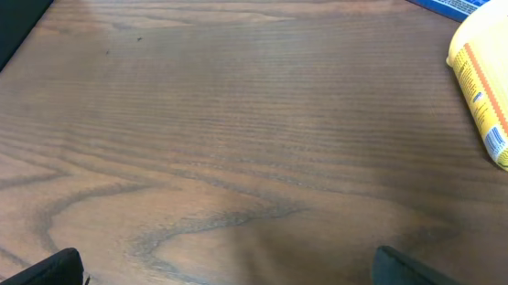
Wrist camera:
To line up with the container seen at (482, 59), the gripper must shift right.
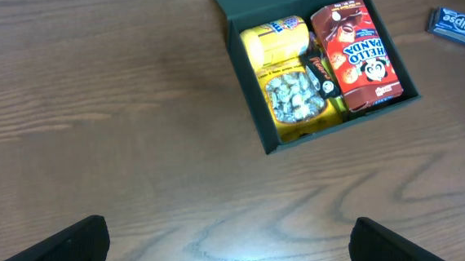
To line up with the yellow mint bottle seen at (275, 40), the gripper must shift right.
